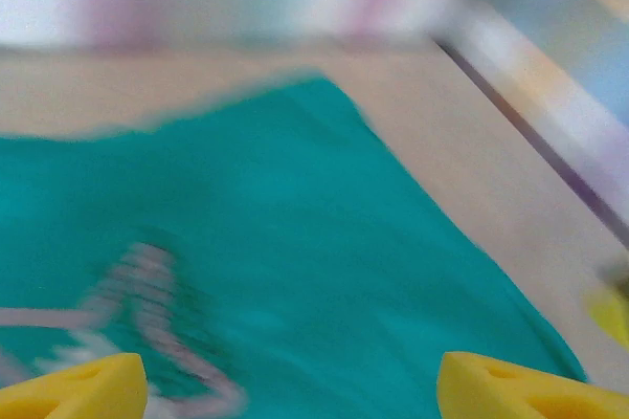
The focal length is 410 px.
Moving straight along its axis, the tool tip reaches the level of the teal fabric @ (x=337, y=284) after 23 centimetres.
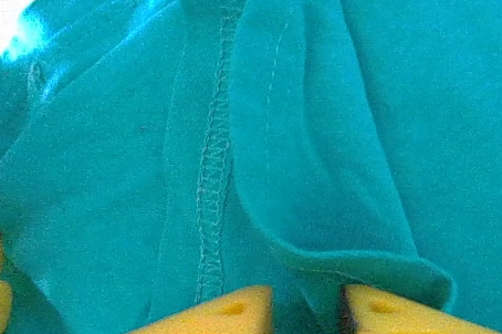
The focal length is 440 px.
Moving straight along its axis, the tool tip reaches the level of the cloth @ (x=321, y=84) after 3 centimetres.
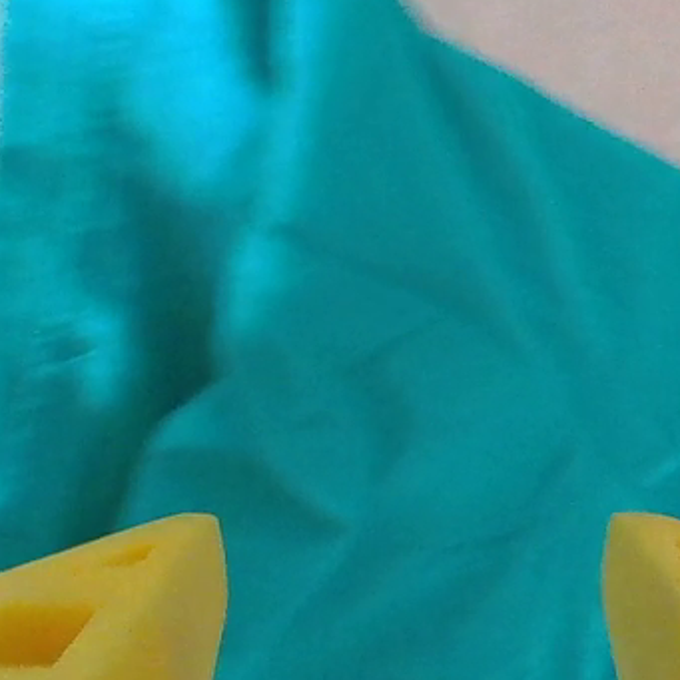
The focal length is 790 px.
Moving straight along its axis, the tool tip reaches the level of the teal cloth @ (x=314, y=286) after 9 centimetres.
